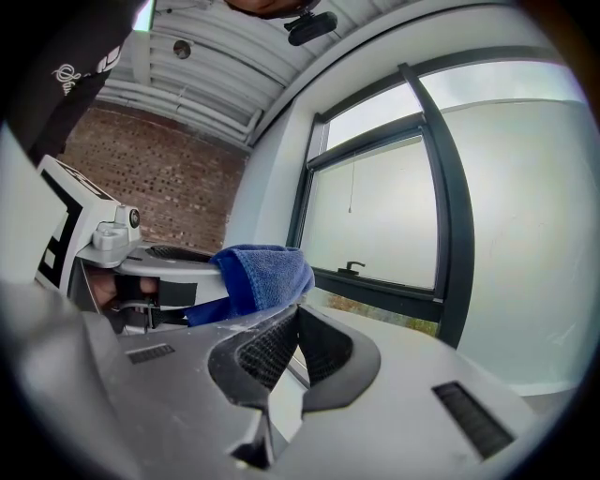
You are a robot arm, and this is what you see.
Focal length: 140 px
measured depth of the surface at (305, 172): 0.922 metres
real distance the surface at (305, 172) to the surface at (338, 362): 1.009 metres
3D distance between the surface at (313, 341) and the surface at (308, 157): 1.021 metres
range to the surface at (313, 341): 0.083 metres
